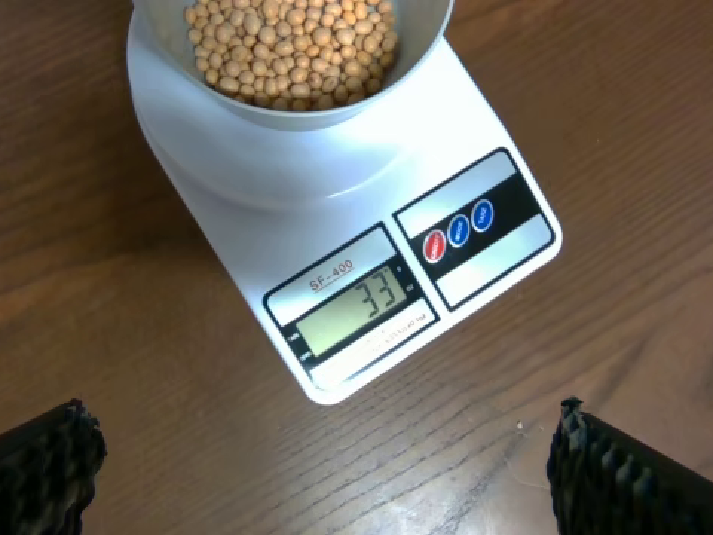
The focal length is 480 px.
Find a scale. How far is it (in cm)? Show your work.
Pixel: (376, 217)
Edge pixels: (203, 231), (462, 66)
Size in pixels = √((462 - 203)² + (231 - 66)²) = 307 px
True size ≈ 15.0 cm
Depth = focal length × true size / size in pixels = 480 × 15.0 / 307 = 23.5 cm
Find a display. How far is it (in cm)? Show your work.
Pixel: (373, 296)
Edge pixels: (305, 339), (397, 281)
Size in pixels = √((397 - 305)² + (339 - 281)²) = 109 px
True size ≈ 5.1 cm
Depth = focal length × true size / size in pixels = 480 × 5.1 / 109 = 22.5 cm
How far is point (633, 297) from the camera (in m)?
0.256
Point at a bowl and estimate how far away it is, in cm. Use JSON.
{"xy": [422, 27], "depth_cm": 19.4}
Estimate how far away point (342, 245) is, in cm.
22.6
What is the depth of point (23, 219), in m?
0.236
